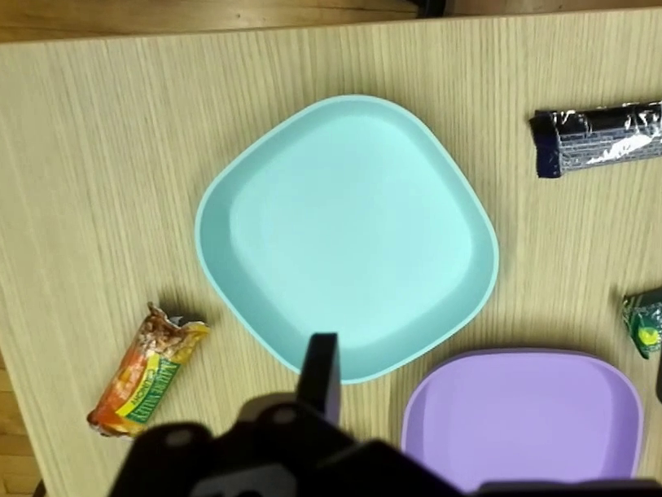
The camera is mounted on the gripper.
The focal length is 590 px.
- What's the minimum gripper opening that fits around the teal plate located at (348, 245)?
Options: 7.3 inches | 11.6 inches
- 7.3 inches
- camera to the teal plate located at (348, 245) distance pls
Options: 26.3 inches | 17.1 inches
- 17.1 inches
